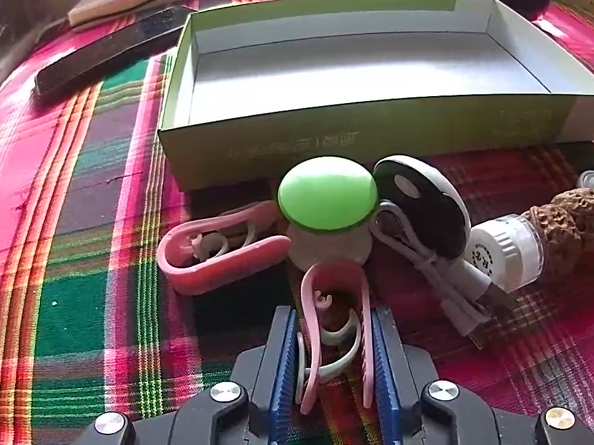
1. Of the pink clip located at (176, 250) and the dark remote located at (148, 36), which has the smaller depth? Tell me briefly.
Looks like the pink clip.
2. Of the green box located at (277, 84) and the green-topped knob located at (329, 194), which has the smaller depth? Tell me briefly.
Looks like the green-topped knob.
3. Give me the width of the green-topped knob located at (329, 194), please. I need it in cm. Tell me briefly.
Roughly 3.3 cm.
